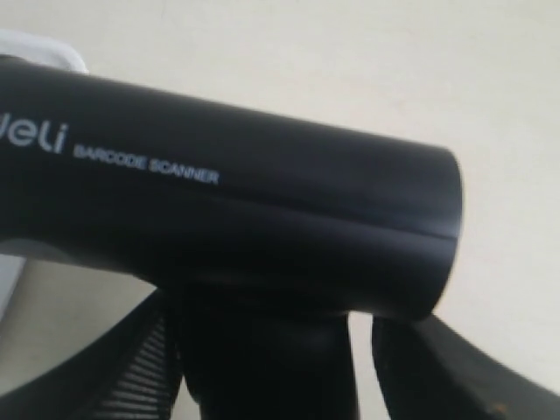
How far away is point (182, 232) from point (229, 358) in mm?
25

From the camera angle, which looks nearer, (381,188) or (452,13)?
(381,188)

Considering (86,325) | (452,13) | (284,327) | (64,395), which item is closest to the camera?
(64,395)

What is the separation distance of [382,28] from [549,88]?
0.305ft

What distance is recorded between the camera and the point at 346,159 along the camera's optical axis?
79mm

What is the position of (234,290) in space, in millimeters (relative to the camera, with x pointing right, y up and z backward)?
(-9, -19, -84)

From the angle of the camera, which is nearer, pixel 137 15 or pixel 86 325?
pixel 86 325

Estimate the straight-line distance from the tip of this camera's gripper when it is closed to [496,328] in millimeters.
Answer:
123

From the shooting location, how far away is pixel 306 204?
0.247ft

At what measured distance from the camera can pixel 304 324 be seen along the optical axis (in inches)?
3.52

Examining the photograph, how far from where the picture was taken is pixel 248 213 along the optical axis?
0.075 metres

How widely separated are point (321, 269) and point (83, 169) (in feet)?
0.146

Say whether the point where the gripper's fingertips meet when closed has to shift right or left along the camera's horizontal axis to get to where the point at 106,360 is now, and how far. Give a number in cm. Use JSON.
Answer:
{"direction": "left", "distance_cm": 3.1}

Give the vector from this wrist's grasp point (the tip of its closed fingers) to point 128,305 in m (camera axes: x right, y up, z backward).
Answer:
(-0.067, -0.019, -0.075)

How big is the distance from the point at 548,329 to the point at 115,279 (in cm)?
19.4

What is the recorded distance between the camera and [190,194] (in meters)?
0.074

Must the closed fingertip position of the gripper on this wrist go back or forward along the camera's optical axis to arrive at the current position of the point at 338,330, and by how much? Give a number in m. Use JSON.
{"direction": "back", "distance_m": 0.030}

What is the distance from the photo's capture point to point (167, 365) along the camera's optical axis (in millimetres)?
102

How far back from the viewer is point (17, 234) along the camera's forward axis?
7.7 centimetres

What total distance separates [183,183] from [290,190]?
0.061 feet

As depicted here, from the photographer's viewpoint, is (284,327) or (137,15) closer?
(284,327)

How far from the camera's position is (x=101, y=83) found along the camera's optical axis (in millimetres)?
81

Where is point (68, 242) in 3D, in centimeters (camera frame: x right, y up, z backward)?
(-3.7, -0.9, -7.7)

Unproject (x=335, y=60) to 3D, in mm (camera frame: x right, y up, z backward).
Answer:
(31, 72, -236)

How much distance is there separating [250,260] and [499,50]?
0.221 metres

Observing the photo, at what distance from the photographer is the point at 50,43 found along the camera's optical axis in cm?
23.6

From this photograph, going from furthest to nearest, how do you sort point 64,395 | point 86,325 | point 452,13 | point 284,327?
point 452,13 > point 86,325 > point 284,327 > point 64,395
